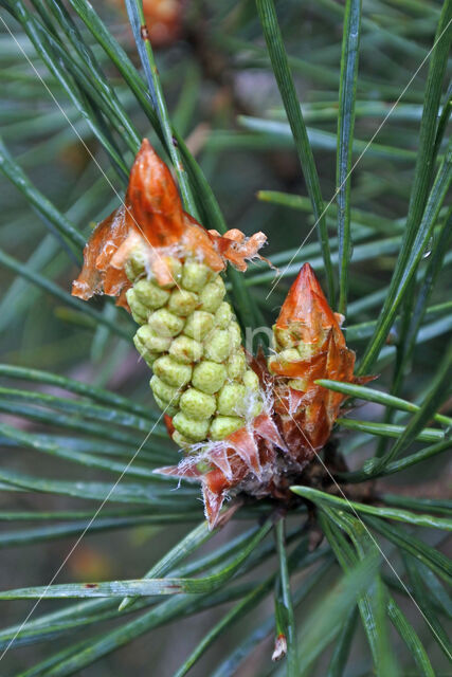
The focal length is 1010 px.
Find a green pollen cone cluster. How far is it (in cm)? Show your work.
Location: (194, 350)
Edge pixels: (137, 251), (223, 437)
Apparent size = √((223 − 137)² + (437 − 251)²) = 205 px
Real size ≈ 1.7 cm
Distance = focal length × real size / apparent size = 1010 × 1.7 / 205 = 8.4 cm
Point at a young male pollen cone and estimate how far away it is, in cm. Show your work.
Location: (209, 348)
Edge pixels: (132, 167), (294, 475)
Apparent size = √((294 − 132)² + (475 − 167)²) = 348 px
Real size ≈ 2.9 cm
Distance = focal length × real size / apparent size = 1010 × 2.9 / 348 = 8.4 cm
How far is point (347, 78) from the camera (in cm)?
8.2
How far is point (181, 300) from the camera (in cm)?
7.8
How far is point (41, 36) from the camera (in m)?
0.088
